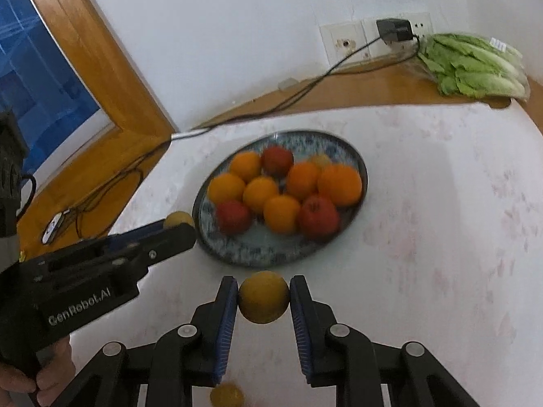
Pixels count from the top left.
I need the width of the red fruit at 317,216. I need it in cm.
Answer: 3.1 centimetres.
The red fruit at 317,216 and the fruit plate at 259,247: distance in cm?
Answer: 6.1 centimetres.
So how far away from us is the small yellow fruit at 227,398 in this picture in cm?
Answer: 13.0 centimetres.
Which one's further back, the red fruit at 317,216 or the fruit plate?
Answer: The fruit plate.
